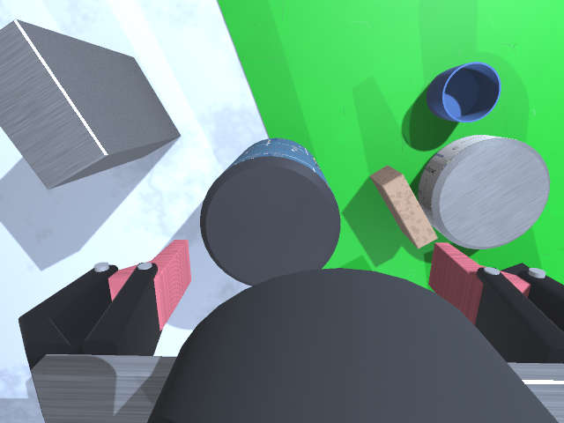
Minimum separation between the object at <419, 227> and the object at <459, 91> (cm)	4.9
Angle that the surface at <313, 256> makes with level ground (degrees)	0
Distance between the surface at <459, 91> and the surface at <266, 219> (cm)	18.4
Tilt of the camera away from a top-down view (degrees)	18
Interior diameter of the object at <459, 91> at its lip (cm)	3.6
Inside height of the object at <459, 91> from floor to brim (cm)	2.4
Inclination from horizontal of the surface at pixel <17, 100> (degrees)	0
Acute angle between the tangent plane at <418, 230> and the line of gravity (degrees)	90
